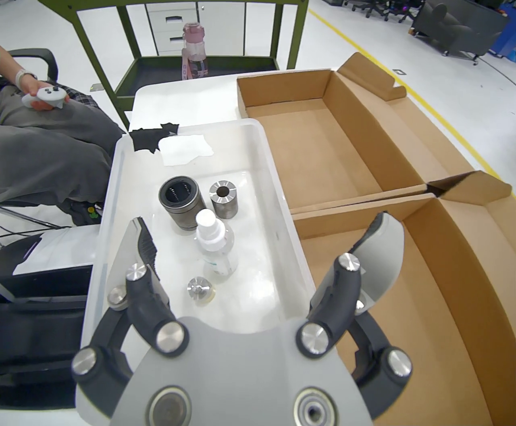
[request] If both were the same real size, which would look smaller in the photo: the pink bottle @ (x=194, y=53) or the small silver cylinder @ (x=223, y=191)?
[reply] the pink bottle
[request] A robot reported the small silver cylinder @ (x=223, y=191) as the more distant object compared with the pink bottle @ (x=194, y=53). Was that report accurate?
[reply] no
